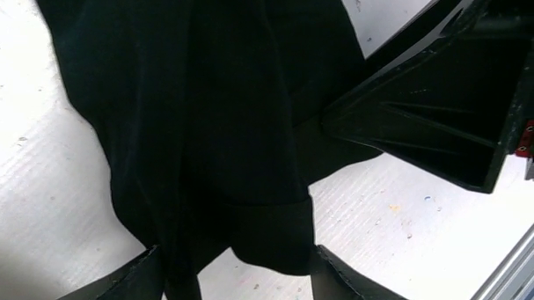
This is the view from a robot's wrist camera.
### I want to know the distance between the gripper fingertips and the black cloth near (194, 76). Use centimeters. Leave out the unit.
7.5

